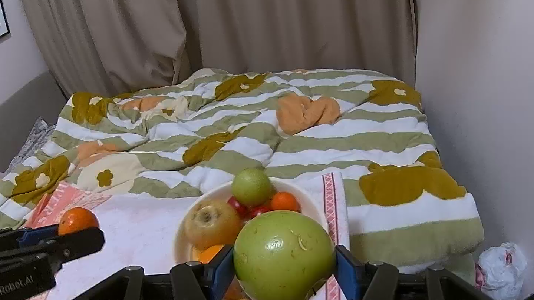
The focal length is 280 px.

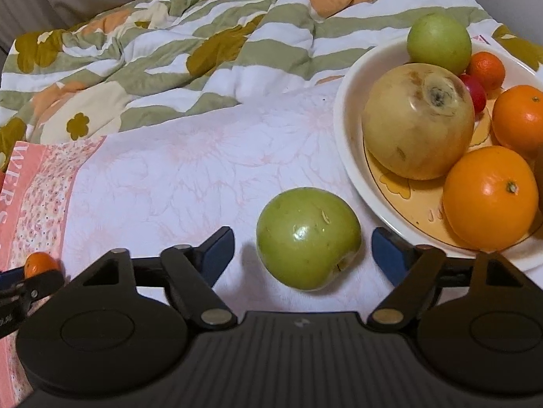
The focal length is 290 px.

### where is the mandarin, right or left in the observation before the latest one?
Left.

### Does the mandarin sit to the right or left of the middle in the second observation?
Right.

